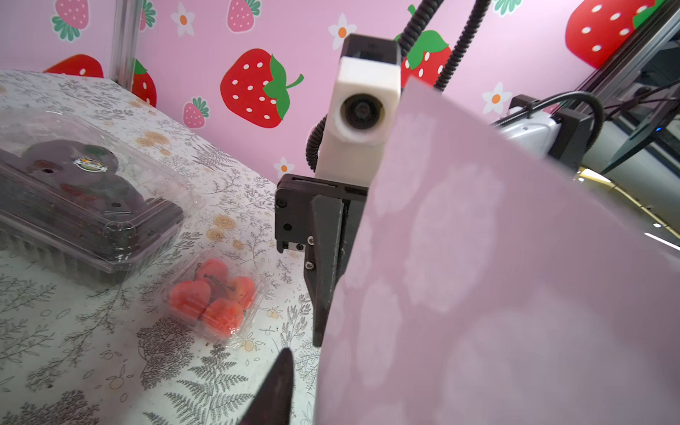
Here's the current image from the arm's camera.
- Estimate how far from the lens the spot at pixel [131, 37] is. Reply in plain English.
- In camera coordinates, the spot at pixel [131, 37] has a depth of 59cm.
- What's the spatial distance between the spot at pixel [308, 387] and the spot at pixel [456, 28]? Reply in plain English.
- The Euclidean distance from the spot at pixel [308, 387] to the spot at pixel [456, 28] measures 66cm.
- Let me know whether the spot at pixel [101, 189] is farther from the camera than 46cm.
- No.
